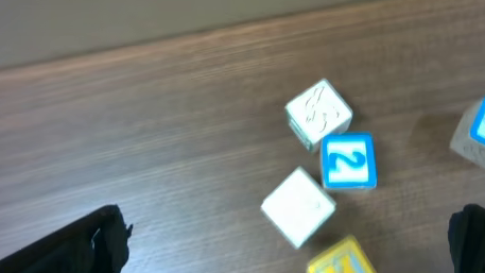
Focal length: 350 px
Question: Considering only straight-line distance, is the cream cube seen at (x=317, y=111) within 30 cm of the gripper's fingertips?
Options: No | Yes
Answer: Yes

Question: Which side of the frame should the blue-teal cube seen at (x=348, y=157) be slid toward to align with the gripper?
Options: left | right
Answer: left

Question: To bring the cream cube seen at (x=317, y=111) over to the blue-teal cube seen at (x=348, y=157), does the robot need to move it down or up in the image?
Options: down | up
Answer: down

